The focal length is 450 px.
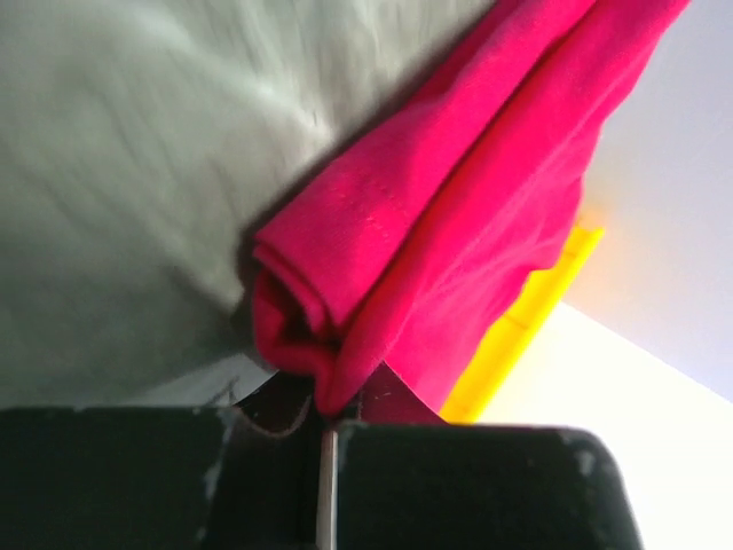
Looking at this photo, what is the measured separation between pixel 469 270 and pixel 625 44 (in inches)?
3.47

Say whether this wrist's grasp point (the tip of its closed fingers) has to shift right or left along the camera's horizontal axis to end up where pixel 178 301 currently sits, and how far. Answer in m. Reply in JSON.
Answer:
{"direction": "left", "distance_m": 0.030}

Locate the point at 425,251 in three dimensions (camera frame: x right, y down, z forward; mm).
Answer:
(15, -6, 109)

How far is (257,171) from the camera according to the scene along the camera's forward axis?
0.08 metres

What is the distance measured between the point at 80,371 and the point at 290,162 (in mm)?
54

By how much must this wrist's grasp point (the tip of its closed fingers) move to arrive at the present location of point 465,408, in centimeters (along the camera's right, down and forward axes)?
(11.5, 12.4, 33.7)

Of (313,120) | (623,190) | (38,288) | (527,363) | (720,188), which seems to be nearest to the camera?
(38,288)

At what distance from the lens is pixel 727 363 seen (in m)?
0.63

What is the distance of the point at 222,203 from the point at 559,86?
3.99 inches

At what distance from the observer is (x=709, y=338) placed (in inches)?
24.37

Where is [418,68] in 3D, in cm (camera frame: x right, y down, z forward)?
(1.3, -5.2, 11.1)

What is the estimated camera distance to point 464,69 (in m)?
0.12

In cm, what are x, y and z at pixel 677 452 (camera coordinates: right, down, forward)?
(47.4, 26.4, 67.3)

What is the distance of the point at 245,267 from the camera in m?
0.10

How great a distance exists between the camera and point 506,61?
11.7cm

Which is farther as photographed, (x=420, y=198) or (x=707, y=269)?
(x=707, y=269)

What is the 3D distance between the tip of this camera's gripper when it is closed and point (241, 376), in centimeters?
3.8

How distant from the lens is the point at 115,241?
0.07m

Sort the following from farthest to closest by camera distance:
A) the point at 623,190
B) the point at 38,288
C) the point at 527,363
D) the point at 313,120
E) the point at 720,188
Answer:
the point at 527,363
the point at 623,190
the point at 720,188
the point at 313,120
the point at 38,288

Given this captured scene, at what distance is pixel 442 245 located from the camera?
0.365 ft

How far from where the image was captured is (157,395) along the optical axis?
98 mm

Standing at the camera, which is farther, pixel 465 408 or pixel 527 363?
pixel 527 363

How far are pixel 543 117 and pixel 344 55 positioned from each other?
0.219 feet

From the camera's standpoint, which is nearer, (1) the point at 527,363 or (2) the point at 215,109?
(2) the point at 215,109

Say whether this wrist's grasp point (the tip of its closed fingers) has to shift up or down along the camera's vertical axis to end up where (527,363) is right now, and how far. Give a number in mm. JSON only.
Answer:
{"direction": "down", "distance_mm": 128}

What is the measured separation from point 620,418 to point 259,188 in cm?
78.4

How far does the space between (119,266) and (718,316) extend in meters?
0.72
